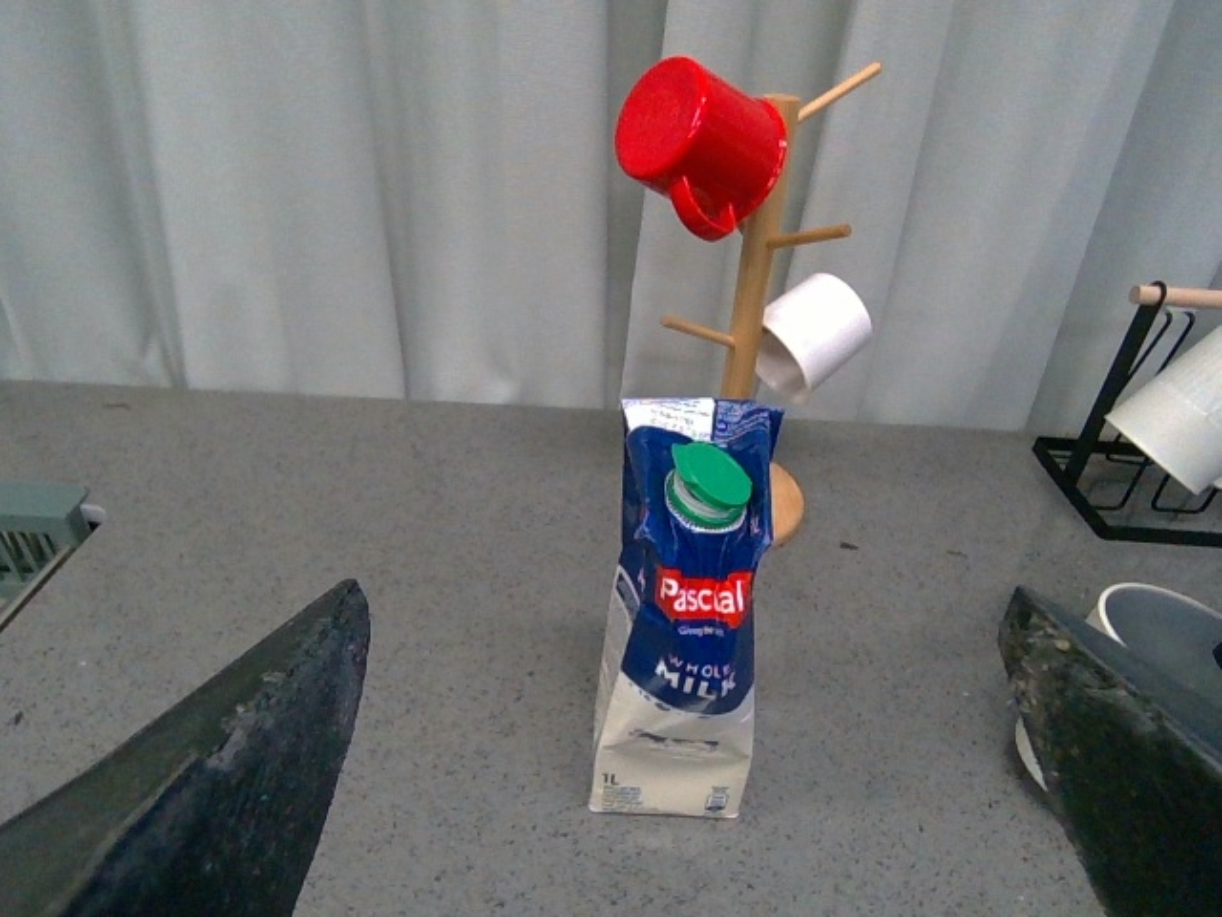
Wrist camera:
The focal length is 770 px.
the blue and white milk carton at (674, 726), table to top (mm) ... 200
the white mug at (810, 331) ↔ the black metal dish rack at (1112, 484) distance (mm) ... 338
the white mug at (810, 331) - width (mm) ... 85
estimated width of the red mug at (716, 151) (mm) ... 91
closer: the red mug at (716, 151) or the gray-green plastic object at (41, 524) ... red mug
